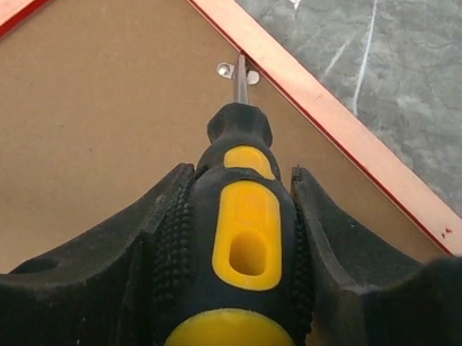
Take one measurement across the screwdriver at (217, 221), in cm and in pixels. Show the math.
Physical span ~ 3.0 cm
Opposite edges: (162, 221), (303, 221)
Span in pixels = 303 - 162 = 141 px
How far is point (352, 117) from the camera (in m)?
0.250
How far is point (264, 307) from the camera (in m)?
0.087
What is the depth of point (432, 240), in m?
0.235
